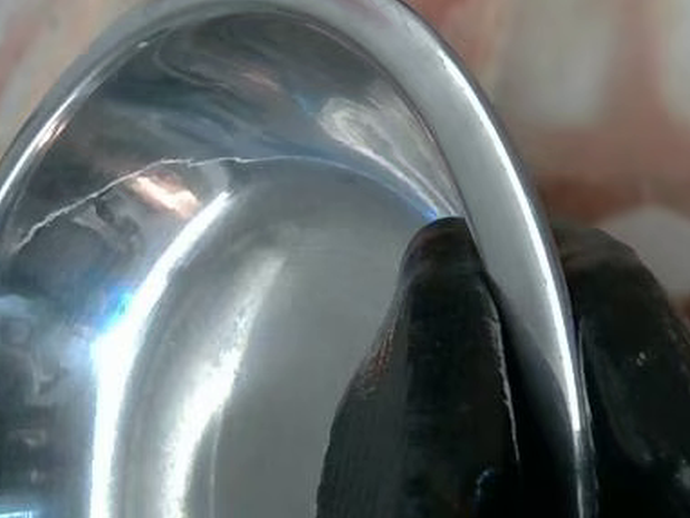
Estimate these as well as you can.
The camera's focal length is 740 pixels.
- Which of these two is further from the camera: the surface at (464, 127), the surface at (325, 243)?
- The farther one is the surface at (325, 243).
